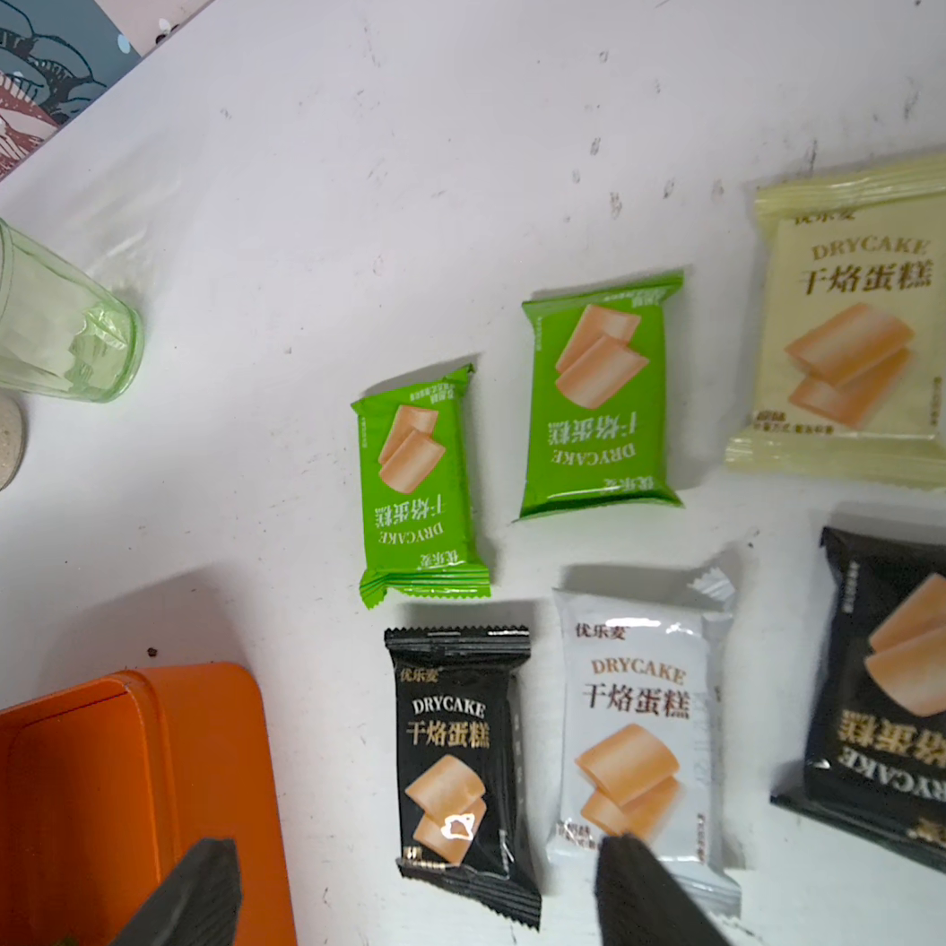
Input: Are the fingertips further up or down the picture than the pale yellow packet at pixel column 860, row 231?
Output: down
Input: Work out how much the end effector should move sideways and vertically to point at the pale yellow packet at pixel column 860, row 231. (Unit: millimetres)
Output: 128 to the right; 80 up
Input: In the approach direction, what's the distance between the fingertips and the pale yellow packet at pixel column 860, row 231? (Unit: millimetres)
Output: 127
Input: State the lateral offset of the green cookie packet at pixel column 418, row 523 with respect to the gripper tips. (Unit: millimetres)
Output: 2 to the right
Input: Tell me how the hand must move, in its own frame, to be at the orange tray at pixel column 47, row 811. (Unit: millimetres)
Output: 191 to the left; 178 down; 155 forward
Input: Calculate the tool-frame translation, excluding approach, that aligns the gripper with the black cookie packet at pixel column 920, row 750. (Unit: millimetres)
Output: 128 to the right; 28 down
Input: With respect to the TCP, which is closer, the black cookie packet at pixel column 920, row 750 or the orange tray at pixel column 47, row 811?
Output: black cookie packet
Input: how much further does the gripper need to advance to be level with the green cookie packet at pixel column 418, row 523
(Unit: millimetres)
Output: 139
